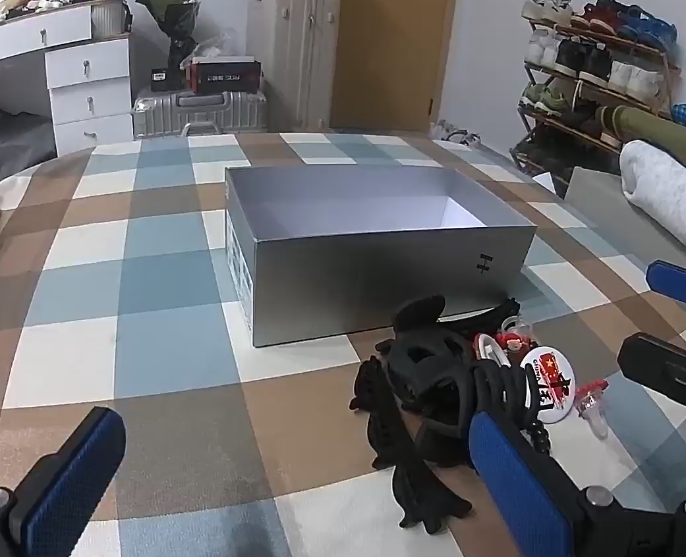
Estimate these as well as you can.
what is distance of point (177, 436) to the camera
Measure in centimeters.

15.5 centimetres

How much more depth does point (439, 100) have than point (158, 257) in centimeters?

206.5 centimetres

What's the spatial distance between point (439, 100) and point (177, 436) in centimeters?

256.7 centimetres

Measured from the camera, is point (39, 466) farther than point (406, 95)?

no

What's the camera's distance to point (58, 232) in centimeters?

27.1 centimetres

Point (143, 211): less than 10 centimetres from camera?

no

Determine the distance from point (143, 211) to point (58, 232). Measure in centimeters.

7.7 centimetres

